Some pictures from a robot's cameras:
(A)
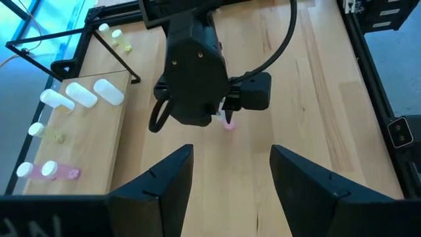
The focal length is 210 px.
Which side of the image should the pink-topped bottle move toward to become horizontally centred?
Right

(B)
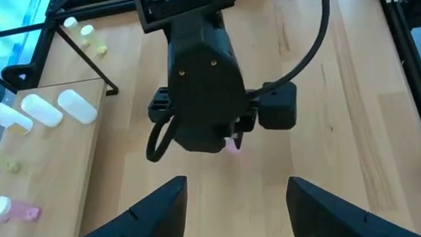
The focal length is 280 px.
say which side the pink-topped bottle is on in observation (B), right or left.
Left

